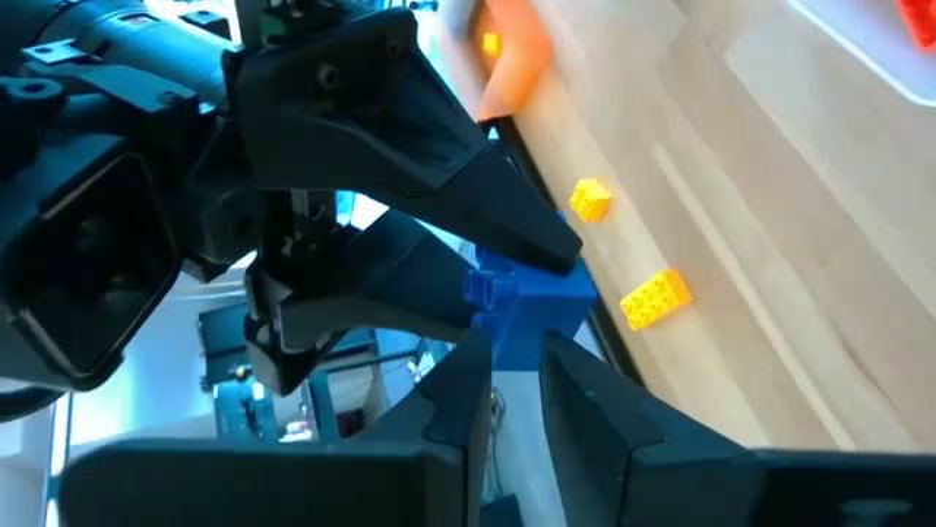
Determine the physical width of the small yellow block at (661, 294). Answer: Something like 0.034 m.
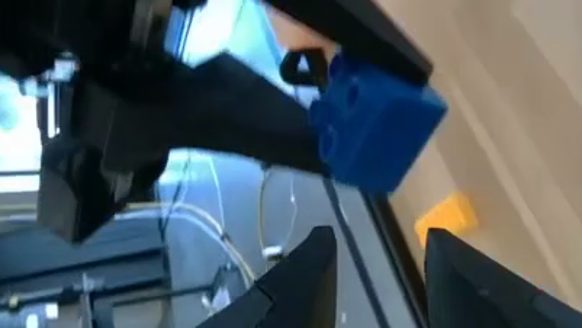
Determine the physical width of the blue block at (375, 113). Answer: Something like 0.034 m.
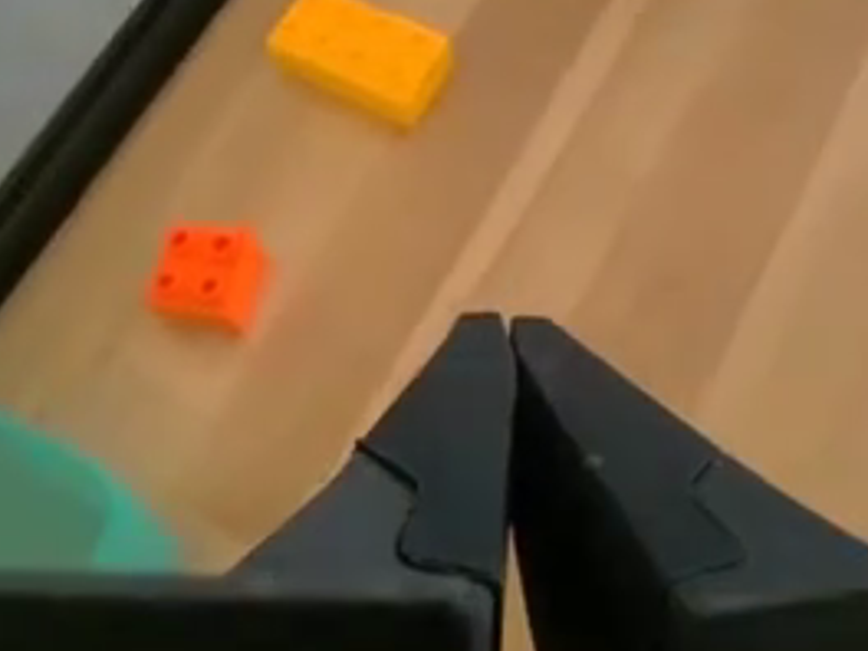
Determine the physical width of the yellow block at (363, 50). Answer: Something like 0.036 m.
